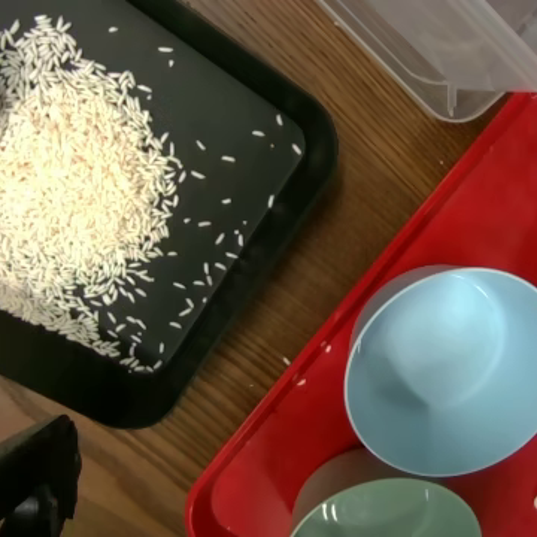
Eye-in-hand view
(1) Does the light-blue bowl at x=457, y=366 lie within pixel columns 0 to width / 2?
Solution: no
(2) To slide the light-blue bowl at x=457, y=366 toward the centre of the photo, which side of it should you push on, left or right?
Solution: right
